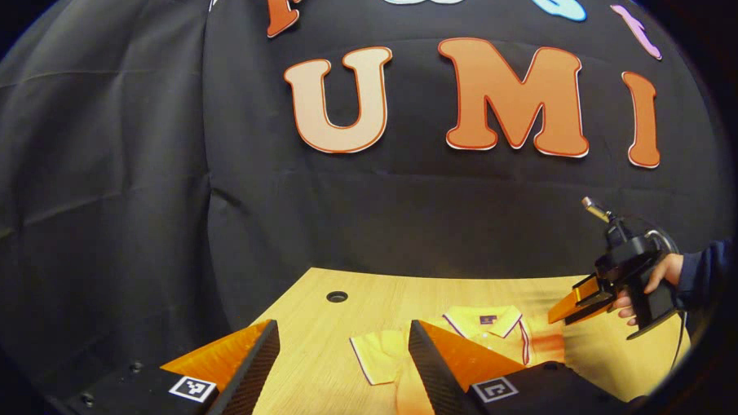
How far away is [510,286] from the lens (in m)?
0.588

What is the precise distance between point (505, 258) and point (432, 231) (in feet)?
0.734

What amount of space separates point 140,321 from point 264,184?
0.592 metres

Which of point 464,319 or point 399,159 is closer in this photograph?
point 464,319

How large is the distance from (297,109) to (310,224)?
14.56 inches

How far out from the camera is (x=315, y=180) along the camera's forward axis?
2.250 ft

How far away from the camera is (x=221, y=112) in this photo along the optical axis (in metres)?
0.643

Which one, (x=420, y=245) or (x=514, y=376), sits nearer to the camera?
(x=514, y=376)

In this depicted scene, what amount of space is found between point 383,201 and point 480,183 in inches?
9.73

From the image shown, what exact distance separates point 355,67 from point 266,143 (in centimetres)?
34.7

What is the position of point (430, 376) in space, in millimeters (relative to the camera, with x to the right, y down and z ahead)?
(33, 92, 99)

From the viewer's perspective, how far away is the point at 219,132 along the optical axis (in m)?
0.659

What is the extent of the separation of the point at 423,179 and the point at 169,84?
0.799m

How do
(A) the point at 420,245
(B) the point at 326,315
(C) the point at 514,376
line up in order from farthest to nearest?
(A) the point at 420,245, (B) the point at 326,315, (C) the point at 514,376

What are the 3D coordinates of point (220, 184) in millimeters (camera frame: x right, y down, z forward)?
(-450, -82, 701)

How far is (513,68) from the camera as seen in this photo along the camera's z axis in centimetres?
46.4

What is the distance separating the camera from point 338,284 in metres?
0.666

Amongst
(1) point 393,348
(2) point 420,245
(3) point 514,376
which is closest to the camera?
(3) point 514,376

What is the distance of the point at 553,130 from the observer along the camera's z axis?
0.481 m

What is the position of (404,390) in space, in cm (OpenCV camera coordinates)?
(6.3, 31.0, 29.9)

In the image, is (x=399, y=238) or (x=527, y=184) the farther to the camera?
(x=399, y=238)

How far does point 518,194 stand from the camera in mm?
562

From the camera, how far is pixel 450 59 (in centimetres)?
50.5
